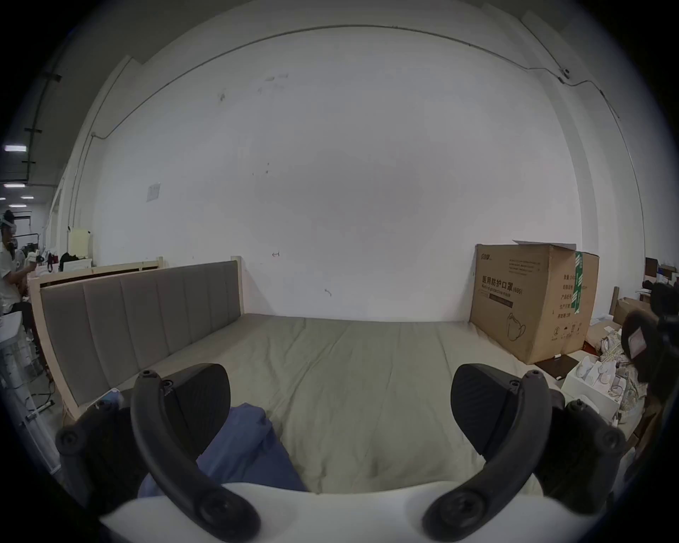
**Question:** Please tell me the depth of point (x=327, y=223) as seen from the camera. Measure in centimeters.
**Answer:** 115 cm.

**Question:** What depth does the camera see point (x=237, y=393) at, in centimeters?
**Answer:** 47 cm.

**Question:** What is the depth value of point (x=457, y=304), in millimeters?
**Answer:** 1124 mm.

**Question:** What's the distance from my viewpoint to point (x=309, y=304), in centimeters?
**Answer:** 121 cm.

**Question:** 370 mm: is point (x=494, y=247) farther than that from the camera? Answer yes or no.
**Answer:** Yes.

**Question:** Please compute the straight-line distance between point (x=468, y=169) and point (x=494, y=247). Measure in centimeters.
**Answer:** 55 cm.

